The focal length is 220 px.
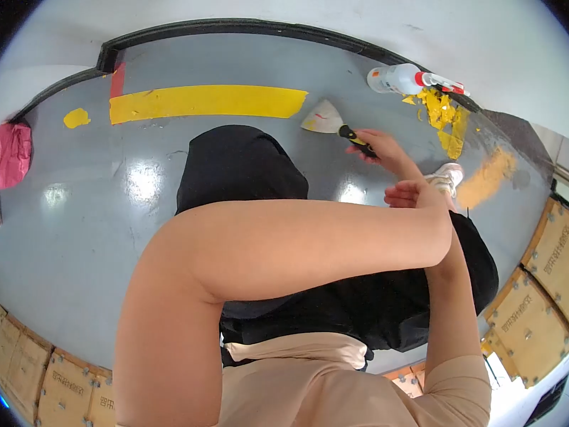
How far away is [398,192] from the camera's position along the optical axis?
0.882 ft

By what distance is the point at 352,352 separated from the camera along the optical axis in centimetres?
31.1

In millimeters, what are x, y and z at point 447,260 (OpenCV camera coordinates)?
(244, 67, 254)

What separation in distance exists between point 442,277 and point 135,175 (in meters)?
0.744

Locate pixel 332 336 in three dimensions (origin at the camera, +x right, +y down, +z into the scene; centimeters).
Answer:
(7.7, 19.9, 30.8)

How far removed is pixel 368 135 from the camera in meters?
0.410

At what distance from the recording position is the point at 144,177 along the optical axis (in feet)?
1.703

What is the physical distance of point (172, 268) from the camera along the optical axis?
11.5cm

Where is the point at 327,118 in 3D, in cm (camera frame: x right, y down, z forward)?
(9.9, -22.4, 47.5)

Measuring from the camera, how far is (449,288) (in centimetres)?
23.4

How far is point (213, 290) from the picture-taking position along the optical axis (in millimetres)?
124

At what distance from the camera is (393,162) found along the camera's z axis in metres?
0.373

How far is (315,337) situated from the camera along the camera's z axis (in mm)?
301
